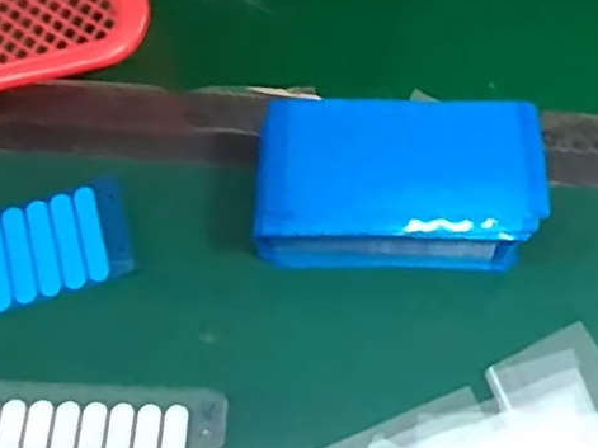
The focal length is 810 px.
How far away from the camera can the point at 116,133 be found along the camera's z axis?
1.402 ft

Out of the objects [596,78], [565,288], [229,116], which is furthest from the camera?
[596,78]

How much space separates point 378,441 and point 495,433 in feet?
0.17

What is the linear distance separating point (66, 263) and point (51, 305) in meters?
0.02

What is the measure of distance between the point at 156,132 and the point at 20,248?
0.289 feet

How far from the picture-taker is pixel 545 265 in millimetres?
388

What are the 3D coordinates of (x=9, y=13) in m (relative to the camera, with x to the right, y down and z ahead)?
(-0.155, -0.113, 0.441)

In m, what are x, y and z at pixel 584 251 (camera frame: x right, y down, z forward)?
(0.140, 0.014, 0.392)

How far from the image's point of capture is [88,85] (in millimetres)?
436

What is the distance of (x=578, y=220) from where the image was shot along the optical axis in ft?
1.30

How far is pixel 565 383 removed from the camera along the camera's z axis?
0.37 m

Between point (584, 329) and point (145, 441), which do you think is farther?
point (145, 441)

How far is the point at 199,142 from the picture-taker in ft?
1.37

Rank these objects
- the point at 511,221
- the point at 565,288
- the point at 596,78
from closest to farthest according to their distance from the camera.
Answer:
the point at 511,221 → the point at 565,288 → the point at 596,78

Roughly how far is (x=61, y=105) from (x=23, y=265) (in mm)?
91

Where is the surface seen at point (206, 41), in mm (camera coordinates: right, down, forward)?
(-59, -117, 521)

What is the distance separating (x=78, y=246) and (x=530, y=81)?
344mm

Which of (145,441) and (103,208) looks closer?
(103,208)

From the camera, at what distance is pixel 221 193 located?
40.2 centimetres

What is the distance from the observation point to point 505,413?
0.36m

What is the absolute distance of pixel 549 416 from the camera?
0.36m

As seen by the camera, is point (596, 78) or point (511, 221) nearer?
point (511, 221)
